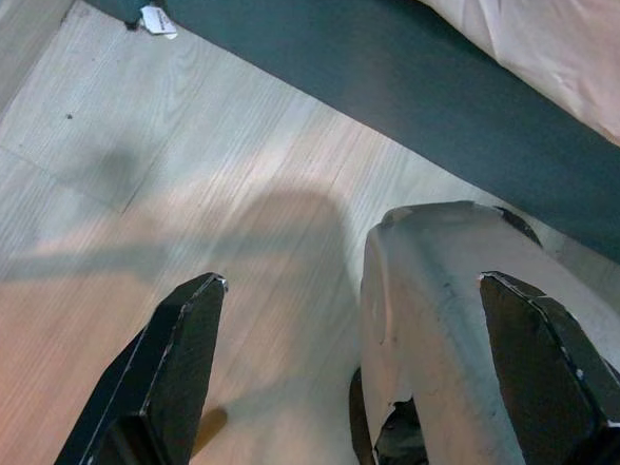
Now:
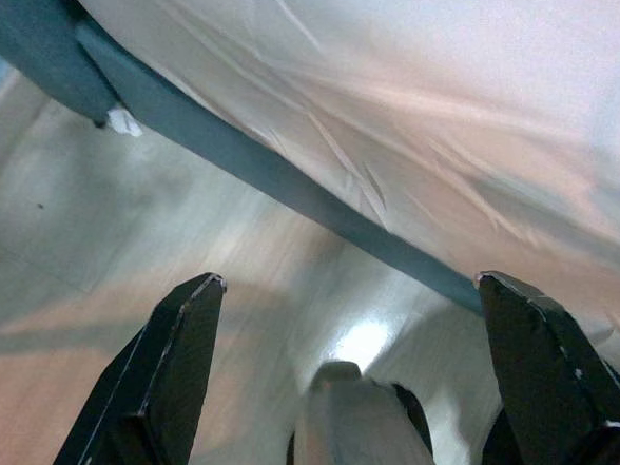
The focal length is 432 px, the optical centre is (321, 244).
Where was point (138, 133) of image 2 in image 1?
[173, 34]
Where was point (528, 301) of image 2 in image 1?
on the gripper
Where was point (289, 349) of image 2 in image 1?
[349, 274]
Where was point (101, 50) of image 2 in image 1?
out of view
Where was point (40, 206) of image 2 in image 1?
[69, 116]
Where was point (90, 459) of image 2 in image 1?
on the gripper
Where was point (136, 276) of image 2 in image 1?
[174, 193]
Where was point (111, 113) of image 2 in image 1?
[145, 11]
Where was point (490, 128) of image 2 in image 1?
out of view
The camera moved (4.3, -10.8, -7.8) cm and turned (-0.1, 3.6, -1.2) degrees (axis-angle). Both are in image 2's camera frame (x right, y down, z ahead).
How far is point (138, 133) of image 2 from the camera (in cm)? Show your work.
Match in image 1: (173, 34)
Lens distortion: small
Corrected for the turn = (173, 34) rotated by (0.1, -3.6, 1.2) degrees = (146, 25)
Disparity in y = 25 - 133 = -108 px
Pixels from centre = 25 - 244 = -219 px
Depth = (focal length × move down - pixels from centre × move ahead) / disparity = (432 × (-10.8) - (-219) × (-7.8)) / (-108) = (-4665.6 - 1708.2) / (-108) = -6373.8 / (-108) = 59.0 cm
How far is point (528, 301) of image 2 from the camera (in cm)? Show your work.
Match in image 1: it moves with the camera, so can't triangulate
Depth ≈ 8.8 cm
